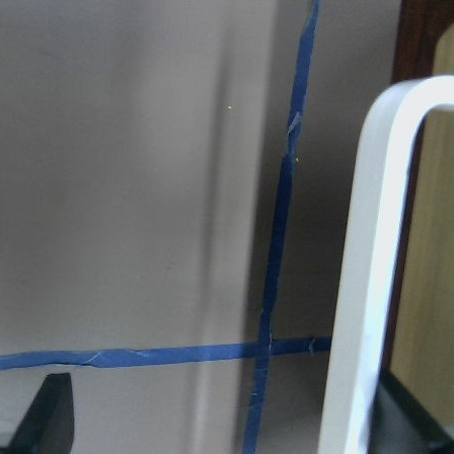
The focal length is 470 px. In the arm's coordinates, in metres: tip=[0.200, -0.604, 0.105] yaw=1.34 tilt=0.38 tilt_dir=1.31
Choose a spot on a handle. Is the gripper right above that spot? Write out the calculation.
Handle: pixel (371, 273)
Where the gripper would land: (125, 293)
Offset right in the image ~ 0.032 m
Offset up in the image ~ 0.042 m
Image right, in the arm's axes = (cos(yaw), sin(yaw)) = (cos(1.34), sin(1.34)) = (0.229, 0.973)
Image up, in the arm's axes = (-sin(yaw), cos(yaw)) = (-0.973, 0.229)
Move = offset right * image right + offset up * image up = 0.032 * (0.229, 0.973) + 0.042 * (-0.973, 0.229) = (-0.034, 0.041) m
New position = tip + move = (0.200, -0.604) + (-0.034, 0.041) = (0.166, -0.563) m
Distance to move = sqrt((-0.034)**2 + 0.041**2) = 0.053 m
Lined up (within 0.02 m)? 0.053 >= 0.02, so no
